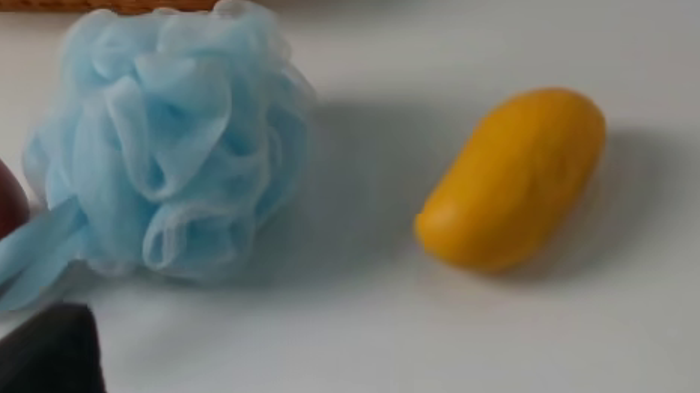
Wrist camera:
How far forward must the end effector still travel before its fingertips draw even with the puff? Answer in mm. Number only.
273
The gripper needs to line up with the puff; what side-to-side move does that take? Answer in mm. Number only. Use signs: + is right.
-117
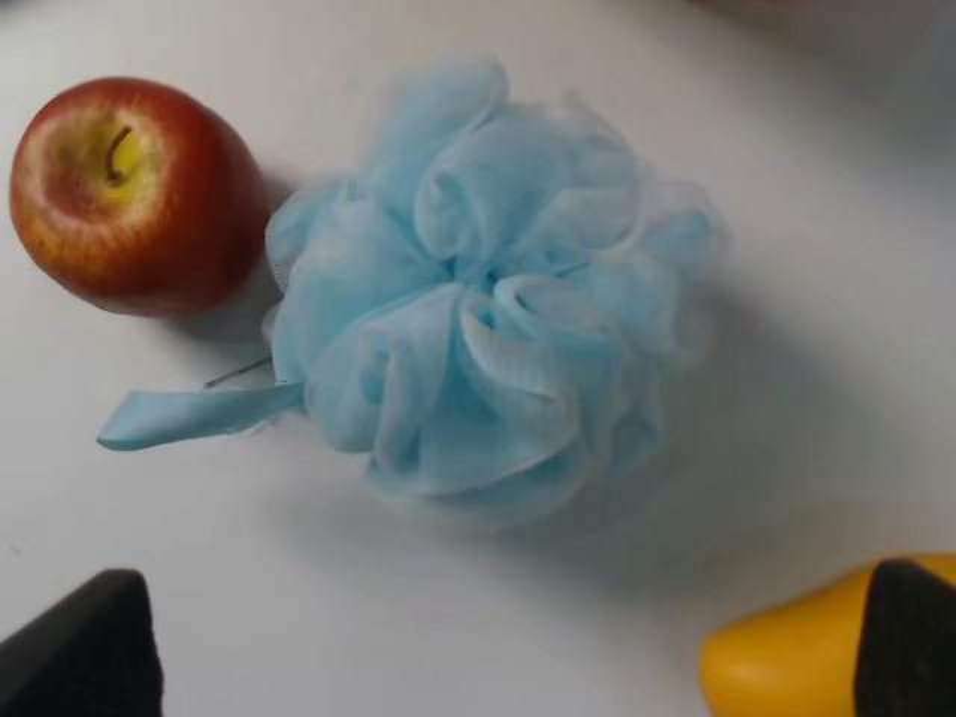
How far forward must the end effector still travel before its fingertips draw even with the pouf near (x=486, y=298)? Answer in mm. Number only.
127
The gripper needs to line up with the apple near (x=135, y=194); what side-to-side move does that take? Answer in mm. Number only. Use signs: + is right.
-108
